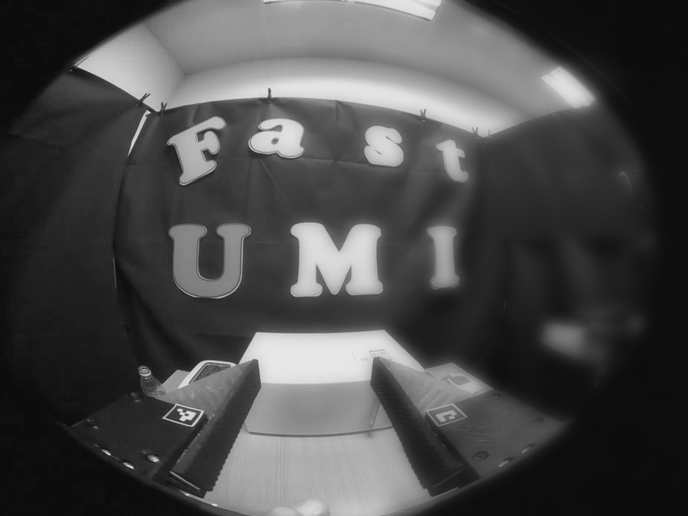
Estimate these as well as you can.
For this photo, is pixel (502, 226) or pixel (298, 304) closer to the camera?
pixel (298, 304)
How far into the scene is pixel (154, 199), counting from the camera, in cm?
60.4 cm
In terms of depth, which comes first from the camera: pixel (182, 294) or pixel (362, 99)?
pixel (182, 294)
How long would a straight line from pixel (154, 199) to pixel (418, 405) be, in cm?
95.3 cm
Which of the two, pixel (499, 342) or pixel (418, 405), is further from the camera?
pixel (499, 342)
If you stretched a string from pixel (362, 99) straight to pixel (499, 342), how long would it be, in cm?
147.4 cm
